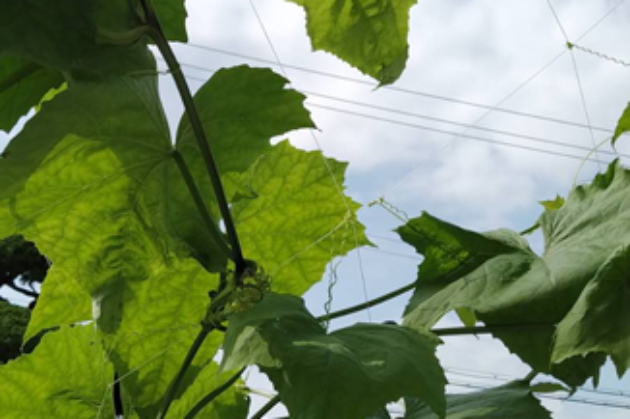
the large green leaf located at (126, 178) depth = 1016 millimetres.
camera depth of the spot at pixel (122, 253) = 1026 millimetres.
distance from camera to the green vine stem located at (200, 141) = 989 millimetres.
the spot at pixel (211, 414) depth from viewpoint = 1058 millimetres.
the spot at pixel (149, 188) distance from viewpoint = 1018 millimetres.
